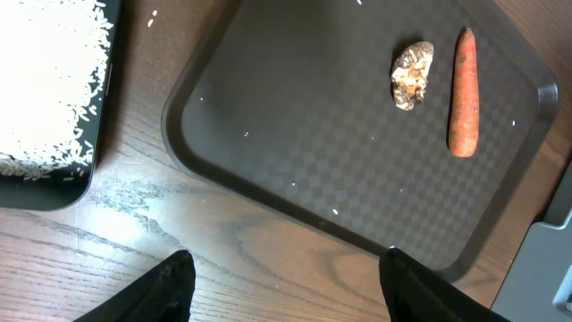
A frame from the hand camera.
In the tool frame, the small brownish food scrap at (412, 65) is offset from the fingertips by 0.12 m to the right, 0.03 m up and 0.22 m forward.
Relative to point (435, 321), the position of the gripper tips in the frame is higher.
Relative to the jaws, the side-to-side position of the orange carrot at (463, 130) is 0.19 m to the right.
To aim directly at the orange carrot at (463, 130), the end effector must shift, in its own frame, down.
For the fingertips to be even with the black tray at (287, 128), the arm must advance 0.19 m.
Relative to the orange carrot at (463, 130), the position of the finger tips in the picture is lower.
